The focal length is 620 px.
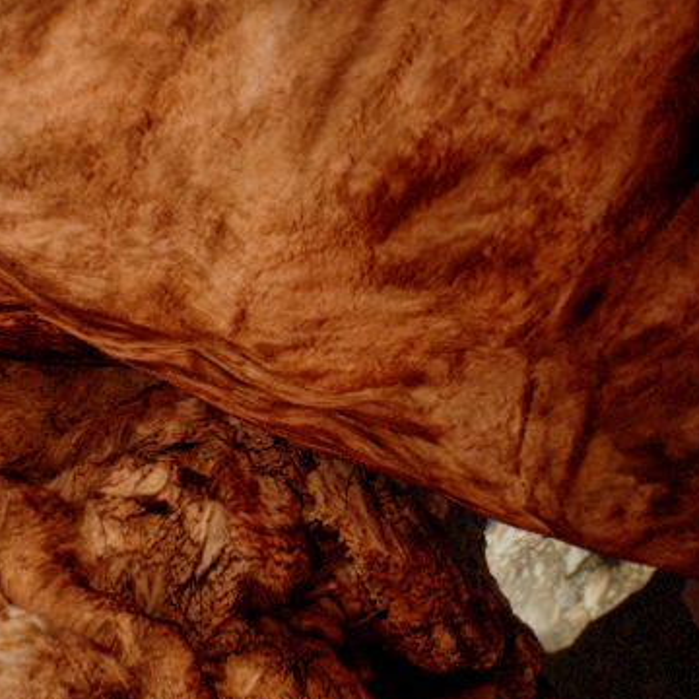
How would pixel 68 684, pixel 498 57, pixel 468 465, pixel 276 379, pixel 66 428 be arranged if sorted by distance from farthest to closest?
pixel 66 428 → pixel 68 684 → pixel 468 465 → pixel 276 379 → pixel 498 57

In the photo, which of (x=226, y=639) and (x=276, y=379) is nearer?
(x=276, y=379)

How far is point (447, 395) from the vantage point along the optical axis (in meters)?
8.23

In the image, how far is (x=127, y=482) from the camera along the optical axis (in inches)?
522

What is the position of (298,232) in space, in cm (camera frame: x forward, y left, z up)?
(611, 54, 120)

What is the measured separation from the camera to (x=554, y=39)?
17.8 feet

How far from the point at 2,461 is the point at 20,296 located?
27.2 ft

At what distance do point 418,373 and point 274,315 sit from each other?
2077 mm

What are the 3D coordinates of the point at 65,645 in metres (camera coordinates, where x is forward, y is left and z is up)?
(10.46, 4.72, -4.78)

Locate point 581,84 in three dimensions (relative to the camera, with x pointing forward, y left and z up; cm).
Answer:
(576, -212, 248)

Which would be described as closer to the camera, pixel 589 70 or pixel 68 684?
pixel 589 70

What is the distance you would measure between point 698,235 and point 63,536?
1170 centimetres

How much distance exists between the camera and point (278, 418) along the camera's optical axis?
10.6 metres

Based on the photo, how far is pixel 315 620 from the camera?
1322 cm

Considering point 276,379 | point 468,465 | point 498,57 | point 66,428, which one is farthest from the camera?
point 66,428

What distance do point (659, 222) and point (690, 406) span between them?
2.36 meters

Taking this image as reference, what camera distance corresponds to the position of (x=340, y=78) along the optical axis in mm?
5370

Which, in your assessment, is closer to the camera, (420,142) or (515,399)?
(420,142)

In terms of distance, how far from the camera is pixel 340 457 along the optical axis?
13037 millimetres

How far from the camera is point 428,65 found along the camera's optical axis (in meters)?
5.38

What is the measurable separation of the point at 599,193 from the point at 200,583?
10121 millimetres

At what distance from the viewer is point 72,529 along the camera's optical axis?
12397 mm

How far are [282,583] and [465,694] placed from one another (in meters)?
4.44
